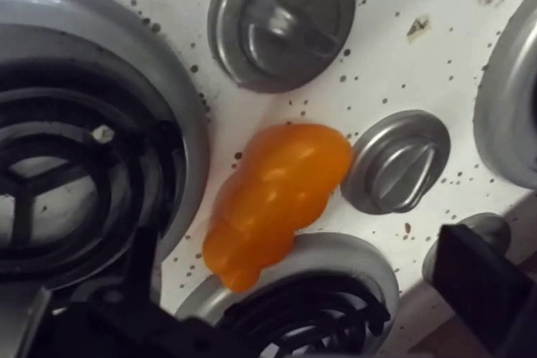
How far should the jaws open to grab the knob? 53 mm.
Find the depth of the knob. 222 mm.
How far into the scene is the stove, counting from the camera? 209 mm.
